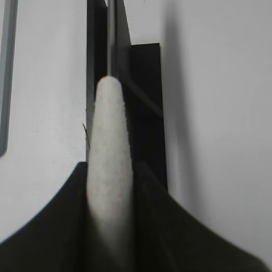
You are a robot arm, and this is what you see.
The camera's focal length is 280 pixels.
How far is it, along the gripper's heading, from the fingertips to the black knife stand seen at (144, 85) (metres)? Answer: Around 0.18 m forward.
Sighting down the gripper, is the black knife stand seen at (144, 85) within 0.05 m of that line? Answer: Yes.
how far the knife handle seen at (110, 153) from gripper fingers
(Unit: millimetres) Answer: The knife handle seen at (110, 153) is 28 mm away.
